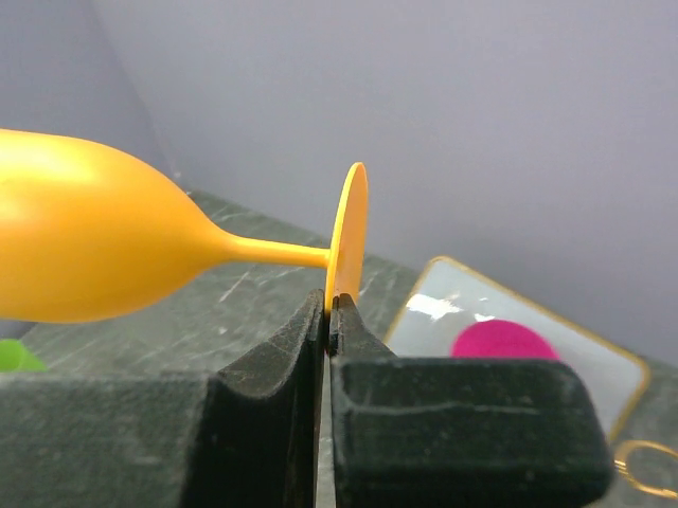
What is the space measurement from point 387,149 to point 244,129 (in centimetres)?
28.8

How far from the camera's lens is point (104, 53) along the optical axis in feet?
2.447

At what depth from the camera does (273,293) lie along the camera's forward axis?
2.517ft

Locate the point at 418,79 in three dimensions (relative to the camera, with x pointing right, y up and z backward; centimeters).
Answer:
(9.0, 21.3, -51.6)

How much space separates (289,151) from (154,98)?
0.323 metres

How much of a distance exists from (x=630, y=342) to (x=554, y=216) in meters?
0.257

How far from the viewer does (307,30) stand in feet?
1.793

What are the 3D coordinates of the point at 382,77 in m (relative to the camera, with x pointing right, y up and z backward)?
(0.047, 0.226, -0.540)

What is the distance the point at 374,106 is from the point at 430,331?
32.8cm

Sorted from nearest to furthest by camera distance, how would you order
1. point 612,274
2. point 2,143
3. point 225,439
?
1. point 225,439
2. point 2,143
3. point 612,274

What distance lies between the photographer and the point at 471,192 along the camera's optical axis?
59.2 cm

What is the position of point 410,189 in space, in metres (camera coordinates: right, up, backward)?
(0.099, 0.095, -0.650)

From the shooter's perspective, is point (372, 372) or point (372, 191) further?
point (372, 191)

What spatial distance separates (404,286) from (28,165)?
65.9 centimetres

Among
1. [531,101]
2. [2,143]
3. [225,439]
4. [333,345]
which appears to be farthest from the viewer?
[531,101]

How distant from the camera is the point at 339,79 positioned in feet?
1.889

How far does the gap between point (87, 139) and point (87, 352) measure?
39.1cm

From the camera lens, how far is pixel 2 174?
0.138 meters

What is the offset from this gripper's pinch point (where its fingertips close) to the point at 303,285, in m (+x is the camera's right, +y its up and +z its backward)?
(-0.078, -0.047, -0.626)

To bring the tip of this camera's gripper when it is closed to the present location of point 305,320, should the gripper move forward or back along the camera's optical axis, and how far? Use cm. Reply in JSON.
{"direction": "back", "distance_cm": 3.8}

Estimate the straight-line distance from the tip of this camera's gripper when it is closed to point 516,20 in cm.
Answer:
40.8

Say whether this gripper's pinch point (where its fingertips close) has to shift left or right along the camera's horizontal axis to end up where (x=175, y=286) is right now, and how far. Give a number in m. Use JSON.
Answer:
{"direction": "left", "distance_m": 0.067}

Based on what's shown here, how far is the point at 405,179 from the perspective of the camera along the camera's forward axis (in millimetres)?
640

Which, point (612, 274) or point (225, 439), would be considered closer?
point (225, 439)

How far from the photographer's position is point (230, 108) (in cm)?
73.0

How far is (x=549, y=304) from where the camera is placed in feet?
2.176

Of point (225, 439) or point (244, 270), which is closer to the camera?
point (225, 439)
